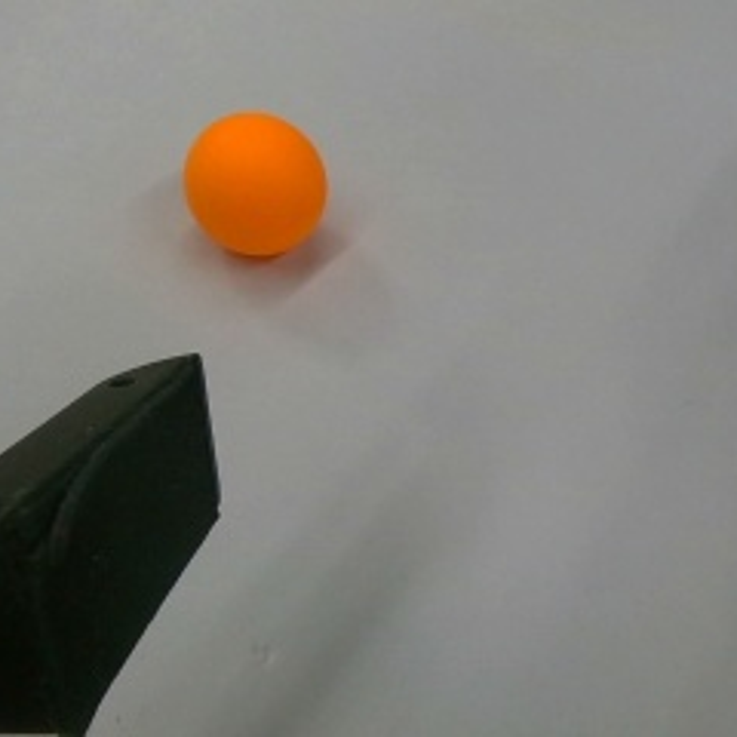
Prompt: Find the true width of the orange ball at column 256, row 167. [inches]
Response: About 1.5 in.

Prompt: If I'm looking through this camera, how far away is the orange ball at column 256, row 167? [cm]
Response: 18.0 cm from the camera.

